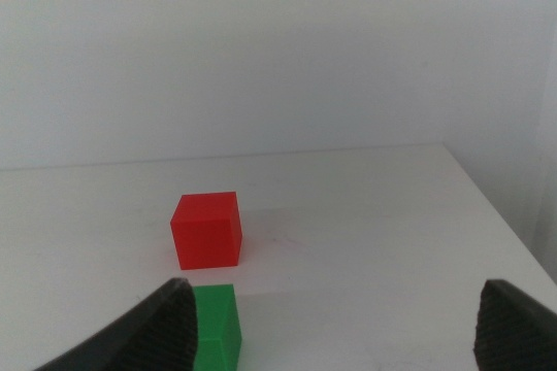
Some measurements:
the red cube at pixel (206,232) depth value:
40.7 cm
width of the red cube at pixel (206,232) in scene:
6.2 cm
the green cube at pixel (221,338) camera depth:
28.1 cm
